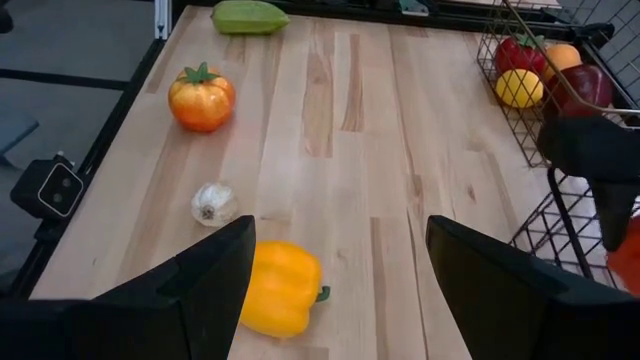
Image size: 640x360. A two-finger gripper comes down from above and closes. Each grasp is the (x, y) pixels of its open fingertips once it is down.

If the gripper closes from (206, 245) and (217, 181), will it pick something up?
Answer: Yes

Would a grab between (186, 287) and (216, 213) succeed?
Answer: No

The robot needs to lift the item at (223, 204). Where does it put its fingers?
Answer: [[187, 194], [249, 226]]

